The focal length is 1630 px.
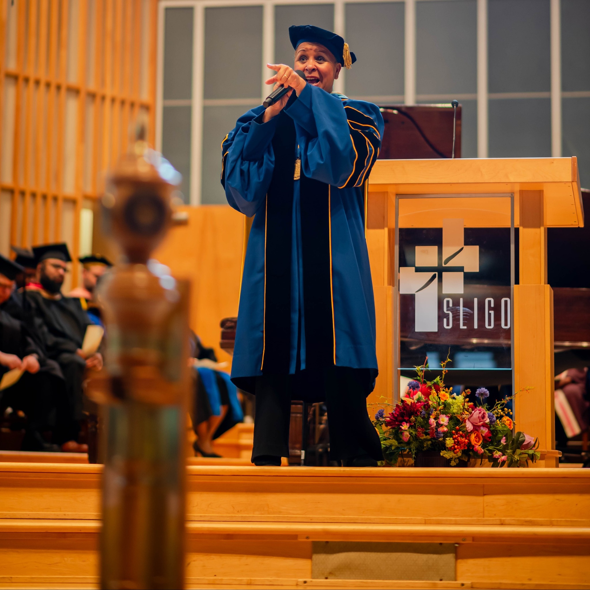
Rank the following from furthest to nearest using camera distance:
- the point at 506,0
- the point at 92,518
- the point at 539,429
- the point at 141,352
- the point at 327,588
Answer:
the point at 506,0, the point at 539,429, the point at 92,518, the point at 327,588, the point at 141,352

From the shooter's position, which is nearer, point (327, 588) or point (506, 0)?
point (327, 588)

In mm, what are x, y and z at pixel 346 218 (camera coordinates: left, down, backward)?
(-183, -268, -5742)

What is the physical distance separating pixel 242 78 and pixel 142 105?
1290mm

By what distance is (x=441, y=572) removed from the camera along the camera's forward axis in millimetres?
4023

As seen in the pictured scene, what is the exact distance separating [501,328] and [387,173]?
0.76m

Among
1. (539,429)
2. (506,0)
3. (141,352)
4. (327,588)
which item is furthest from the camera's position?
(506,0)

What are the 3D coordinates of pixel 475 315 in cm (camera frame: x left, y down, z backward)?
(-71, 8, -645)

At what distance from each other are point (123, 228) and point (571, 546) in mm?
2628

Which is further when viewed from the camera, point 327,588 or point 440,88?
point 440,88

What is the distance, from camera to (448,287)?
21.4ft

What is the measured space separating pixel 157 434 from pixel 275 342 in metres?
3.66

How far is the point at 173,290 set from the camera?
1.77 m

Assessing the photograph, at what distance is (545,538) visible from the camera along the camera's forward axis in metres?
4.11

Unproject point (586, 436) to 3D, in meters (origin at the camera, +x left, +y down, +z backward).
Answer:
(-2.05, 1.00, -11.50)

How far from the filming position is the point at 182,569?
177 cm

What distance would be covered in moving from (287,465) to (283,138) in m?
1.22

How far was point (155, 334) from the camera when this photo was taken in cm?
177

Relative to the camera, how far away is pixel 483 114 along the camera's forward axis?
18.6 m

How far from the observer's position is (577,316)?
28.8 feet

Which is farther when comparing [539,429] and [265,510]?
[539,429]

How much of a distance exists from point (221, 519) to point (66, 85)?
14862 millimetres

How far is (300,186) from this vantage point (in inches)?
229
